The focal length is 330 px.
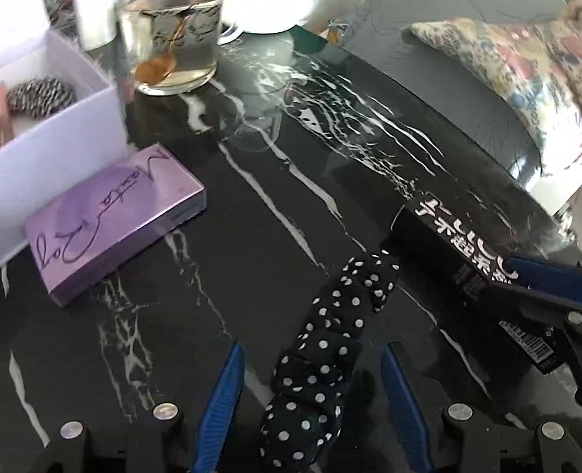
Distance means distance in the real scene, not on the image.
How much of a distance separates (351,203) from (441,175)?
84 mm

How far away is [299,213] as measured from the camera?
17.4 cm

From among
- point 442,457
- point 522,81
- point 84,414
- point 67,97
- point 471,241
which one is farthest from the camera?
point 522,81

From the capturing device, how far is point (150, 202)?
0.146m

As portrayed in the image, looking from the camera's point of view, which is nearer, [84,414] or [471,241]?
[84,414]

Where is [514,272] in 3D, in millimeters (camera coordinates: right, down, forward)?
(116, 17, 142)

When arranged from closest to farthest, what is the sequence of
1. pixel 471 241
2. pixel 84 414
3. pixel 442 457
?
pixel 442 457, pixel 84 414, pixel 471 241

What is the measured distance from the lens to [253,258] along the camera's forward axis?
0.506ft

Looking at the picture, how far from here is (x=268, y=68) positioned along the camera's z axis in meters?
0.276

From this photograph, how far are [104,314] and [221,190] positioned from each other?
0.291 ft

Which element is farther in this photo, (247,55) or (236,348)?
(247,55)

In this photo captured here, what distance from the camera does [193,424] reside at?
0.069 meters

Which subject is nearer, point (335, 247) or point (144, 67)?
point (335, 247)

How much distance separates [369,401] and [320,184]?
121 millimetres

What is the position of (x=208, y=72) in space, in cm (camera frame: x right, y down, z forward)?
(-6.7, -13.2, 23.8)

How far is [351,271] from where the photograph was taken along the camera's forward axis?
133 millimetres

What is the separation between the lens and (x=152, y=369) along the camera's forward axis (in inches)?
4.59

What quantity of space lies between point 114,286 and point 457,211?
20.2 centimetres

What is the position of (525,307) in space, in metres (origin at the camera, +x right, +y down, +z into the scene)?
(0.100, 0.029, 0.113)

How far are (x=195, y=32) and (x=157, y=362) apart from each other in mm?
206

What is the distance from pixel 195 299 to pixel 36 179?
0.102 metres

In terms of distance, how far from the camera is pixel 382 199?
0.624ft

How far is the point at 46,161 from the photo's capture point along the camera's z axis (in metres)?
0.125
